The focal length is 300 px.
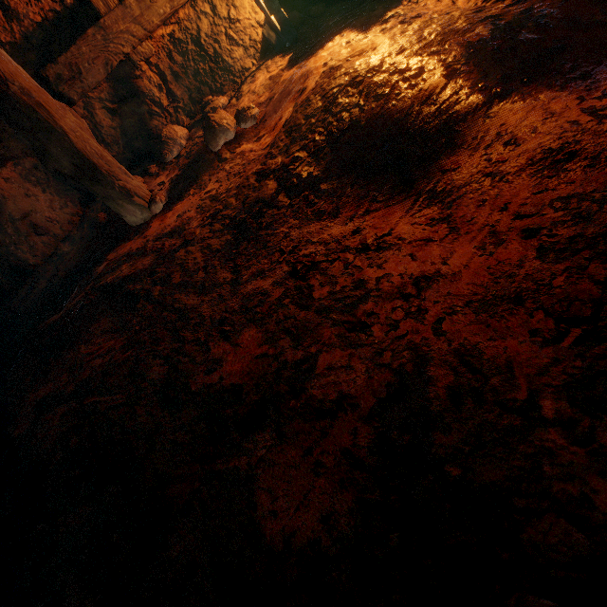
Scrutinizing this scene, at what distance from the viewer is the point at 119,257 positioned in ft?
8.04

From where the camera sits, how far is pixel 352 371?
1.13m

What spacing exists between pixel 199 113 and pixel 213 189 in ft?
5.13

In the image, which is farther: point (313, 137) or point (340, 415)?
point (313, 137)

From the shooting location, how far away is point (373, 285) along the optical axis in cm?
136

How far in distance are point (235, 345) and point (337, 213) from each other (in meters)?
0.93

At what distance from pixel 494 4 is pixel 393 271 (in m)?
2.09

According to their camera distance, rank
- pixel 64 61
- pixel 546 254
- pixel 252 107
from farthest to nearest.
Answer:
pixel 252 107 → pixel 64 61 → pixel 546 254

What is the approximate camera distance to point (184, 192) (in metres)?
2.72

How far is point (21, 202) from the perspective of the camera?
2.90 m

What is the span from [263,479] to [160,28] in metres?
4.06

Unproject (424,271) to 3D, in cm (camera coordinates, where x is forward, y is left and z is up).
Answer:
(130, -52, 14)

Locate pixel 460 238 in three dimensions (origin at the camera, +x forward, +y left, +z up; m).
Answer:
(1.32, -0.68, 0.28)

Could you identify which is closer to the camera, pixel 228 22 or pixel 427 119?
pixel 427 119

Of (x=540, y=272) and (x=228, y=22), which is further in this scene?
(x=228, y=22)

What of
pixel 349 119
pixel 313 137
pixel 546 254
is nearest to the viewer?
pixel 546 254

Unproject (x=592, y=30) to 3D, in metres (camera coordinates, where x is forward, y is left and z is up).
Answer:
(1.48, -1.41, 1.33)

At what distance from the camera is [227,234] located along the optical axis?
2113 mm

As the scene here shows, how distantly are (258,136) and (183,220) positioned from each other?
1037 mm

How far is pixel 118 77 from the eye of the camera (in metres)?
3.02

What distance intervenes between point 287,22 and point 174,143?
1.70 meters

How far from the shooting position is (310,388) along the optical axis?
44.6 inches

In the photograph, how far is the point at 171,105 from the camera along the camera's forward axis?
10.9 feet
